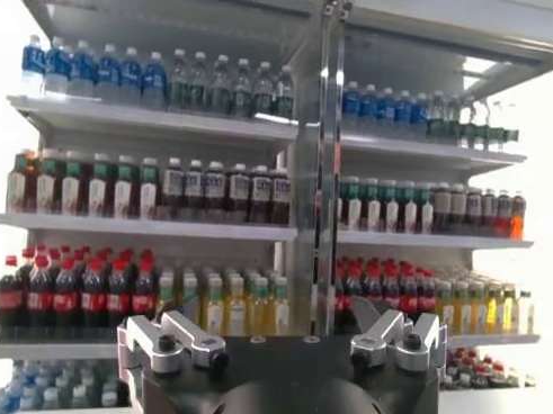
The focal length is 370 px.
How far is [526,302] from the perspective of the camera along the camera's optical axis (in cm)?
145.2

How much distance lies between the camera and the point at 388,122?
1.429 m

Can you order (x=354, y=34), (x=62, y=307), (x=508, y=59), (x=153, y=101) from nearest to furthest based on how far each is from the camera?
(x=62, y=307) < (x=153, y=101) < (x=354, y=34) < (x=508, y=59)

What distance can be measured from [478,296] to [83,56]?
157.6 centimetres

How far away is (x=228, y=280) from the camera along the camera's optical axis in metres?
1.197

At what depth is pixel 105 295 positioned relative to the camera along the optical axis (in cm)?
104.5

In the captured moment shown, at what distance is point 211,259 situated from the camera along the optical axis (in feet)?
4.605

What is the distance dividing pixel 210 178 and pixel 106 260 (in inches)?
17.29

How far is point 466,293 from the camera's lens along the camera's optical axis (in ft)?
4.525

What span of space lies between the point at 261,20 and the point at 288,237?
30.59 inches

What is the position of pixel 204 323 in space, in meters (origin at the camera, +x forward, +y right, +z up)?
(1.127, -0.223, -0.358)

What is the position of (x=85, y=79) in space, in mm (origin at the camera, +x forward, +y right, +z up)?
(1124, -597, 397)

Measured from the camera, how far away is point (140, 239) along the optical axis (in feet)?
4.455

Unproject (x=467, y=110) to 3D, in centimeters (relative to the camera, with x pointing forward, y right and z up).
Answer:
(154.5, 76.9, 38.7)

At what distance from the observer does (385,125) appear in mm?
1431

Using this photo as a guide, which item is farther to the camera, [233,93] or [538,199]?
[538,199]

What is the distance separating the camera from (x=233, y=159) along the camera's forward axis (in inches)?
57.57

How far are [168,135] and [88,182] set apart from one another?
33.8cm

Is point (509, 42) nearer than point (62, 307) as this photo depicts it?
No

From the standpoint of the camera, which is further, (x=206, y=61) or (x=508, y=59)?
(x=508, y=59)

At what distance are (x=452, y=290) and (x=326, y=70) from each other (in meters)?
0.896

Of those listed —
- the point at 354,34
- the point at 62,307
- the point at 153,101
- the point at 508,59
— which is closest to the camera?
the point at 62,307

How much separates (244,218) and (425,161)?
0.818m
